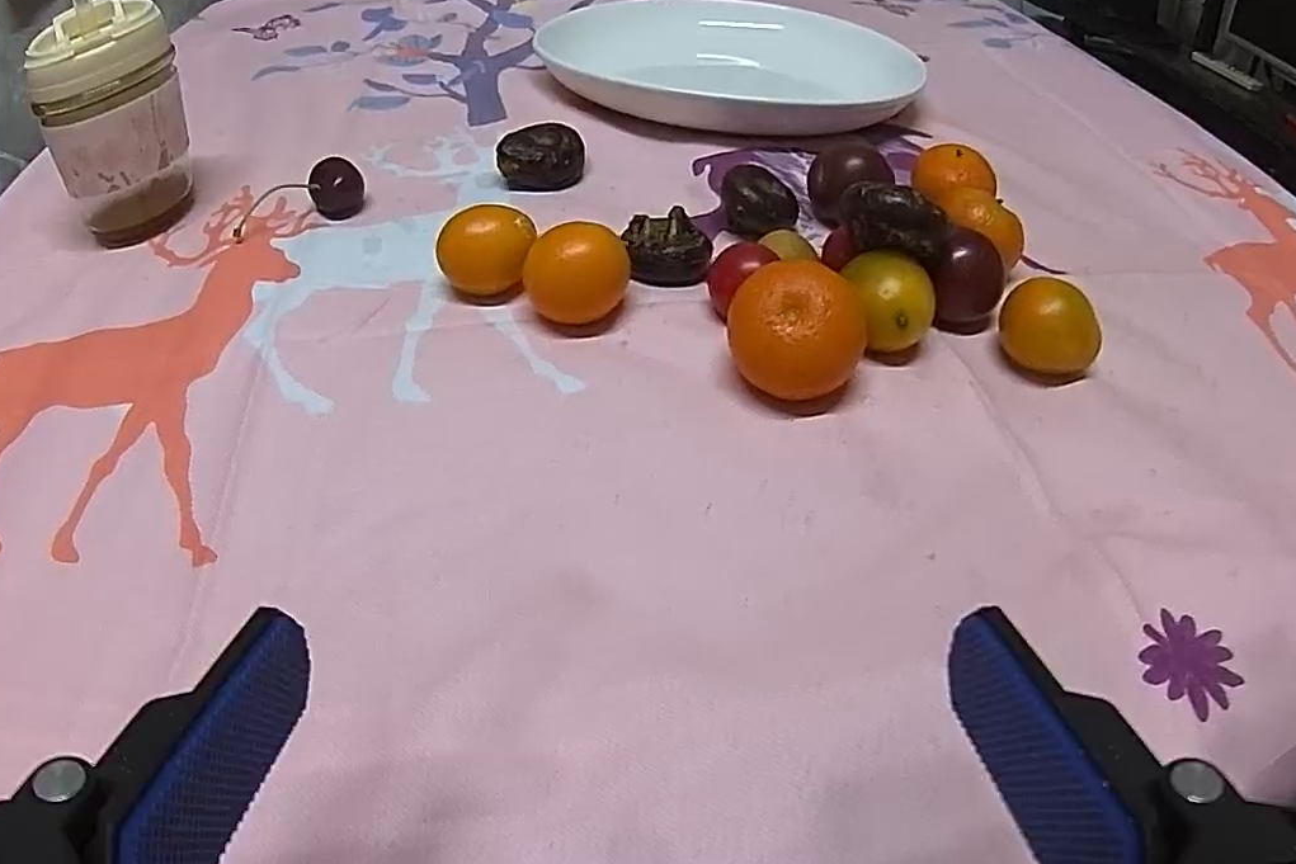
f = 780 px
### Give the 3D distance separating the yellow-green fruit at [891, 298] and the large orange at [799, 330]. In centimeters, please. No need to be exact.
4 centimeters

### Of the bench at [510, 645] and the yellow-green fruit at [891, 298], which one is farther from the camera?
Probably the yellow-green fruit.

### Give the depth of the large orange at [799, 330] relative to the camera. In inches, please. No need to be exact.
Its depth is about 9 inches.

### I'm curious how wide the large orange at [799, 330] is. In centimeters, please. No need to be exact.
About 4 centimeters across.

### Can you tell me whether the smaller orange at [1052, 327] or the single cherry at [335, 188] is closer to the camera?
The smaller orange is nearer.

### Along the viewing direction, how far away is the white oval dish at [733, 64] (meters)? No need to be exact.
Around 0.52 meters.

